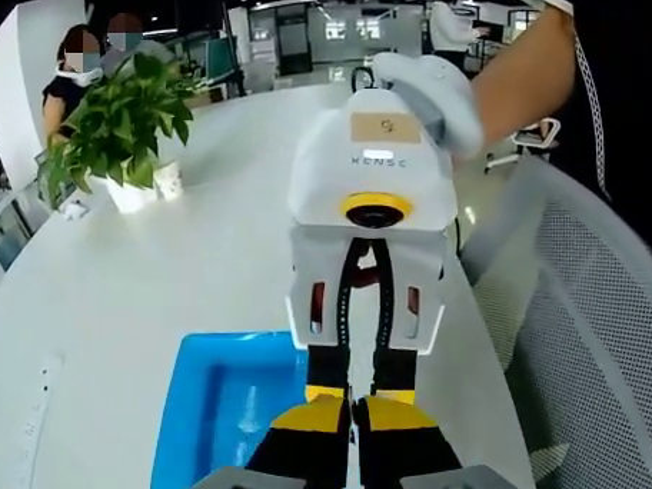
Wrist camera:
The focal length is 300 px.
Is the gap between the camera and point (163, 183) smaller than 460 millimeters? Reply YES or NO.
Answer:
NO
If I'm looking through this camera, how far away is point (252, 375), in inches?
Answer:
approx. 10.6 inches
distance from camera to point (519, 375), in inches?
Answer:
approx. 10.0 inches
